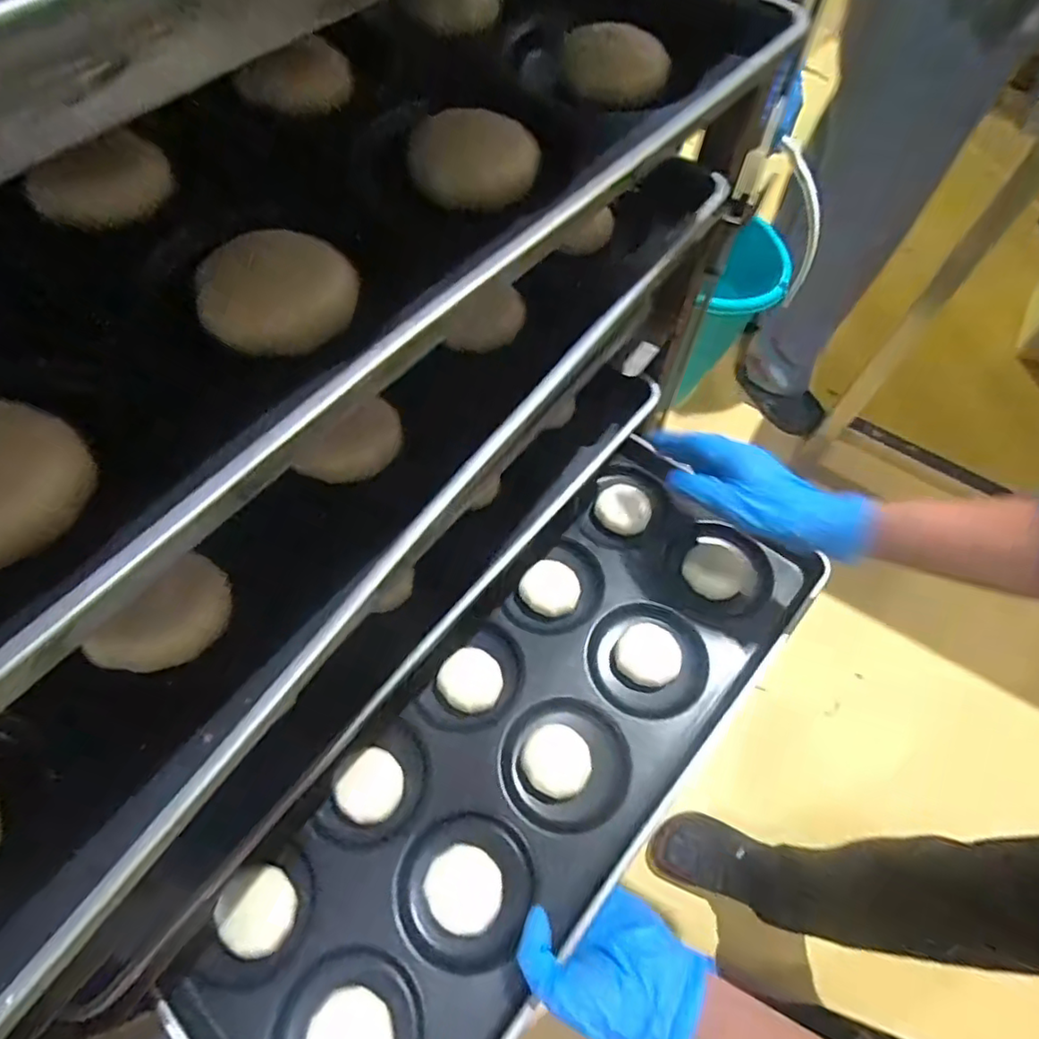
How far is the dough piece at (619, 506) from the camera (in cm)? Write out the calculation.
Edge pixels: (593, 509), (652, 509)
Actual size ≈ 6.1 cm
Size in pixels = 652 − 593 = 59 px
Focal length ≈ 610 px
Distance = focal length × actual size / size in pixels = 610 × 6.1 / 59 = 63.1 cm
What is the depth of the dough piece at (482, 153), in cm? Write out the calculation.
Edge pixels: (406, 159), (541, 159)
Actual size ≈ 6.1 cm
Size in pixels = 541 − 406 = 135 px
Distance = focal length × actual size / size in pixels = 610 × 6.1 / 135 = 27.6 cm
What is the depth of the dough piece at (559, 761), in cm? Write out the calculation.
Edge pixels: (554, 722), (554, 800)
Actual size ≈ 6.4 cm
Size in pixels = 800 − 722 = 78 px
Distance = focal length × actual size / size in pixels = 610 × 6.4 / 78 = 50.1 cm
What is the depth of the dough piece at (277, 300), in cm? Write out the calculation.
Edge pixels: (194, 290), (360, 290)
Actual size ≈ 6.3 cm
Size in pixels = 360 − 194 = 166 px
Distance = focal length × actual size / size in pixels = 610 × 6.3 / 166 = 23.2 cm
